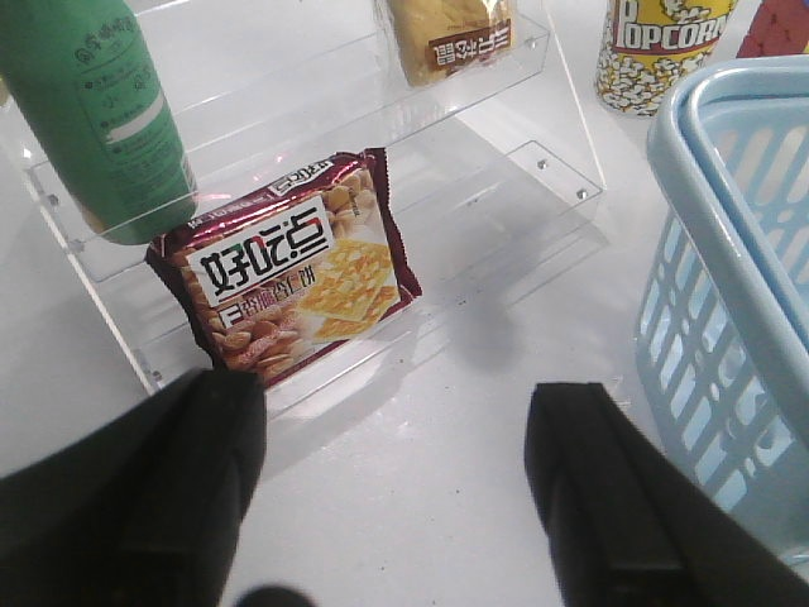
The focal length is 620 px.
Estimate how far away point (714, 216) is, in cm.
24.8
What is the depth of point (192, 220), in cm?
33.6
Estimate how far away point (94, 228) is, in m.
0.34
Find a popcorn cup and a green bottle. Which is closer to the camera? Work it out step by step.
Popcorn cup: pixel (659, 41), depth ~ 51.8 cm
Green bottle: pixel (77, 68), depth ~ 27.3 cm
Comparison: 27.3 < 51.8
Closer to the camera: green bottle
